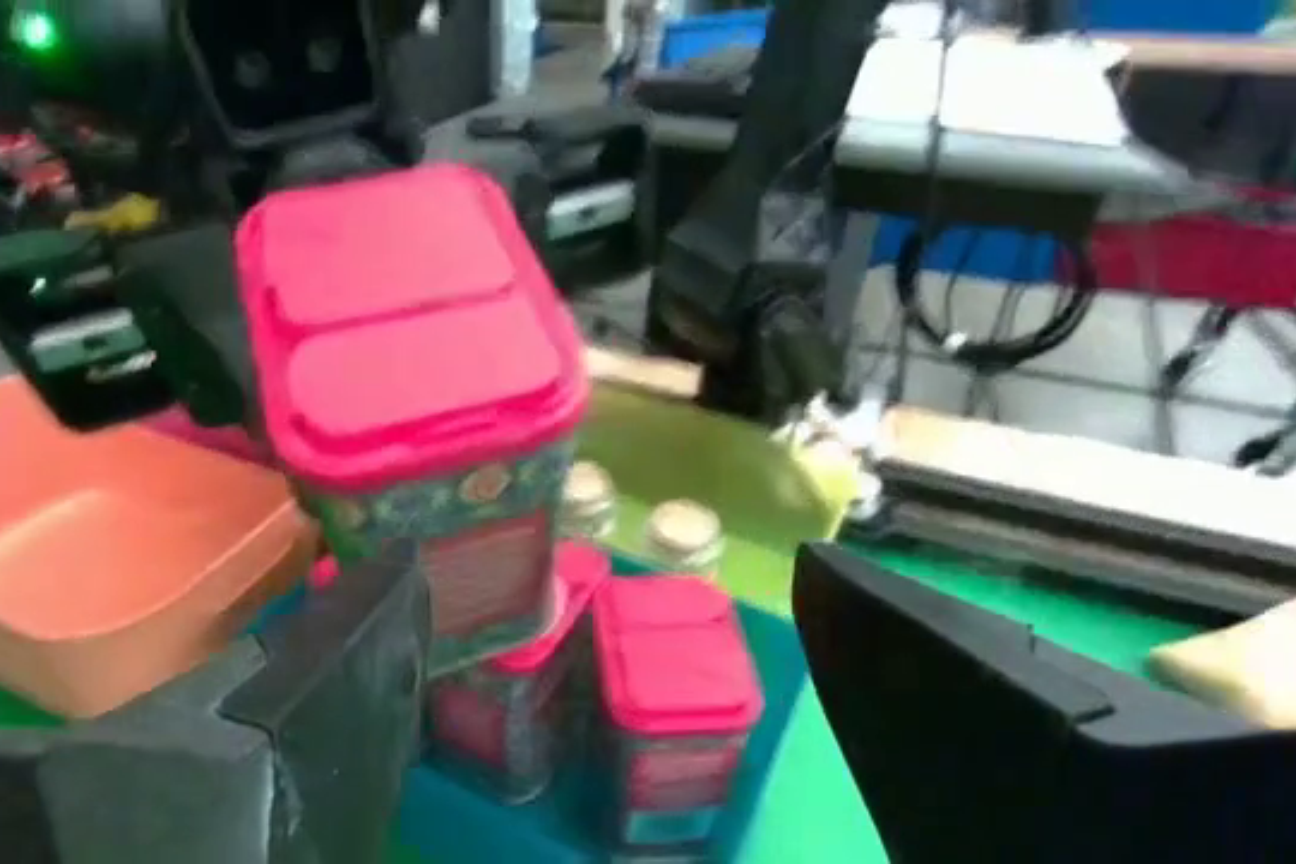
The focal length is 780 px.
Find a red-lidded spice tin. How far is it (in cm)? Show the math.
Location: (682, 694)
Edge pixels: (606, 721), (761, 703)
Span in the image = √((761 − 606)² + (721 − 703)²) = 156 px
Physical span ≈ 4.9 cm
Depth = focal length × physical span ÷ span in the image = 780 × 4.9 ÷ 156 = 24.5 cm
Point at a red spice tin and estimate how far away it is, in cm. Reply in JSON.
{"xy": [409, 322], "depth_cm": 12.1}
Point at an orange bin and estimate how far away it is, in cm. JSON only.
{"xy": [73, 555], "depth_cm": 40.3}
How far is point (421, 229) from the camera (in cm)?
13.3
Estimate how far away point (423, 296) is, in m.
0.12
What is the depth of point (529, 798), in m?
0.30
